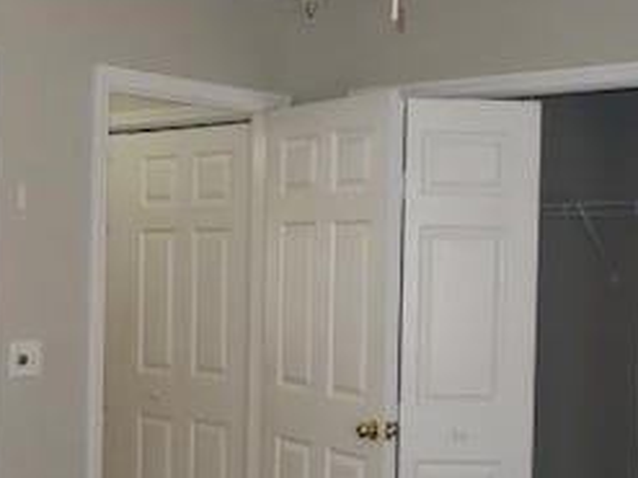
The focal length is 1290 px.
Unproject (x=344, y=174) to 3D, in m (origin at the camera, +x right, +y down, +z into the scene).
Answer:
(0.09, -0.22, 4.49)

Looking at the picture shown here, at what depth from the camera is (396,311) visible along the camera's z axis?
14.2 feet

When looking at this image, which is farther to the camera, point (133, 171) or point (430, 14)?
point (133, 171)

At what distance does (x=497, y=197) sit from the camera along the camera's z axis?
14.4 feet

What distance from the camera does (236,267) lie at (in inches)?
201

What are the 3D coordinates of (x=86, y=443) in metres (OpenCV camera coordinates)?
(-0.78, 0.68, 4.30)

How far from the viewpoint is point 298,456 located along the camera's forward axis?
465 cm

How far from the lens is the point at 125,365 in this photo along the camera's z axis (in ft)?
18.3

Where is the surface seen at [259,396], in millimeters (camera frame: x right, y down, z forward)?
(-226, 598, 4888)

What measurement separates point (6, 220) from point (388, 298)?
1.26 metres

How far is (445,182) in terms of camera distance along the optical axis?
4.38m

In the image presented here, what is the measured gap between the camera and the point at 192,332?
5.28 meters

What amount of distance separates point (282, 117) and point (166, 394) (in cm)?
135

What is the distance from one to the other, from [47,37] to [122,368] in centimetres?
185

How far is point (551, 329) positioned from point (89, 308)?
207cm

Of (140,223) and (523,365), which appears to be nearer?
(523,365)

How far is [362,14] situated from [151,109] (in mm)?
1051

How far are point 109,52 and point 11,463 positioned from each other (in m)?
1.39

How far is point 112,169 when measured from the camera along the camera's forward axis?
5.65 metres

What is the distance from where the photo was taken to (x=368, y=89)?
4.80 metres

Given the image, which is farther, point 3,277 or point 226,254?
point 226,254
